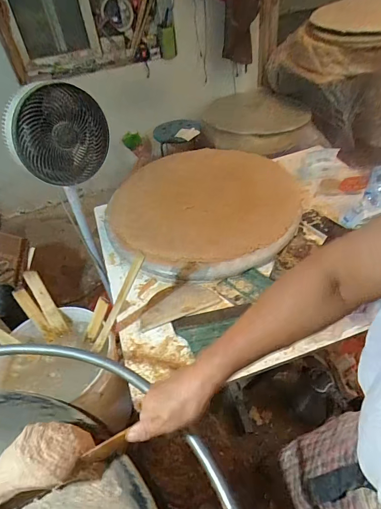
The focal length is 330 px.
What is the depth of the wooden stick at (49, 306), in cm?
86.5
